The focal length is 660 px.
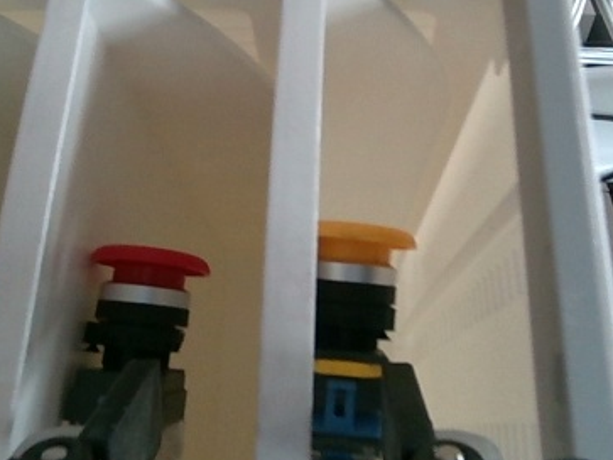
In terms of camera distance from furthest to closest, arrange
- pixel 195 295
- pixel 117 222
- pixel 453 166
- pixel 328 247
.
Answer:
pixel 195 295
pixel 453 166
pixel 117 222
pixel 328 247

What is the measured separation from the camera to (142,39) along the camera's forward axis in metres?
0.206

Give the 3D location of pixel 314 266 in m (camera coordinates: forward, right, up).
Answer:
(0.156, 0.002, -0.008)

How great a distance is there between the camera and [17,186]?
16.6cm

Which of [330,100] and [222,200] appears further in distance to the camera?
[222,200]

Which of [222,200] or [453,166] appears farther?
[222,200]

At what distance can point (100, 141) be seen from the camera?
0.659 feet

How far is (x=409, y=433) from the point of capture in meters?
0.128

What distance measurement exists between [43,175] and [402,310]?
0.715 feet

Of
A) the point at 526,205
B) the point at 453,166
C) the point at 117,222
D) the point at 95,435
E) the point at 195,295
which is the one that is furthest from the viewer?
the point at 195,295

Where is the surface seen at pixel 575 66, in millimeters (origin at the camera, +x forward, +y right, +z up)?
(162, 68, 41)

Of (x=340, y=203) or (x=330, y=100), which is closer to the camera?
(x=330, y=100)

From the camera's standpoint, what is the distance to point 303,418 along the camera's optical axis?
0.146 meters

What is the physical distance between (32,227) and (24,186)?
0.037 feet

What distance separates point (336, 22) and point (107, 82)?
7.4 centimetres

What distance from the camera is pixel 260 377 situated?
0.149 metres

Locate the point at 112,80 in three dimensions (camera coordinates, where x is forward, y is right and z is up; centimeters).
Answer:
(20.5, -6.2, 4.8)

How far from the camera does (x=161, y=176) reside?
265 millimetres

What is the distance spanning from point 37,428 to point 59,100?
85 millimetres

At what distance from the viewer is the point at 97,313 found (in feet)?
0.678

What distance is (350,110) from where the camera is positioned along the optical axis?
23.8 centimetres

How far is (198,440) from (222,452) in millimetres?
10

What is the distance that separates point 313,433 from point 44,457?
0.084 metres
